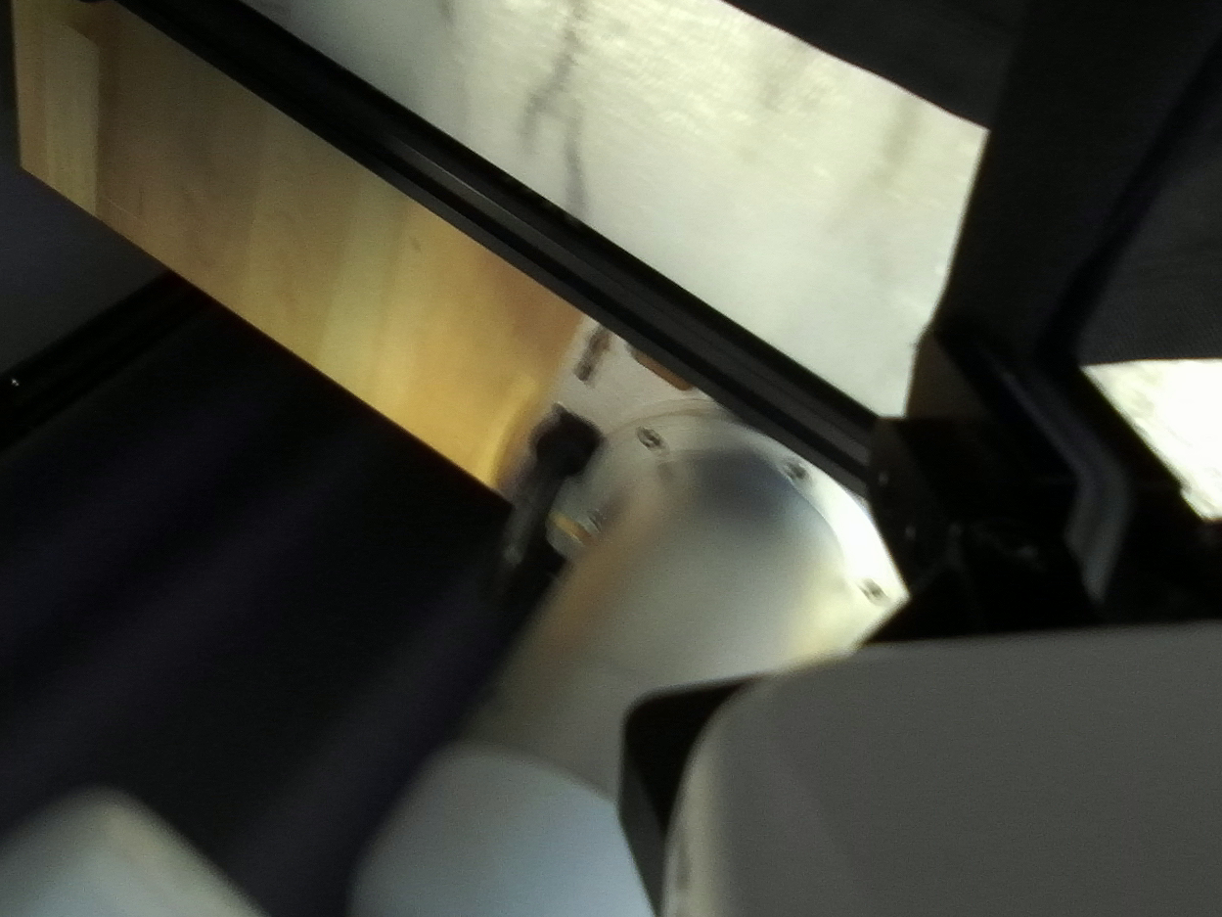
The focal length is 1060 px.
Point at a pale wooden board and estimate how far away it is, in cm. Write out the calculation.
Pixel: (168, 152)
Edge pixels: (15, 53), (541, 403)
Span in the image = √((541 − 15)² + (403 − 53)²) = 632 px
Physical span ≈ 28.8 cm
Distance from the camera = focal length × physical span ÷ span in the image = 1060 × 28.8 ÷ 632 = 48.3 cm
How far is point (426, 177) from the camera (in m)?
0.378
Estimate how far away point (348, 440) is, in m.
0.770
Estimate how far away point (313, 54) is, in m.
0.386
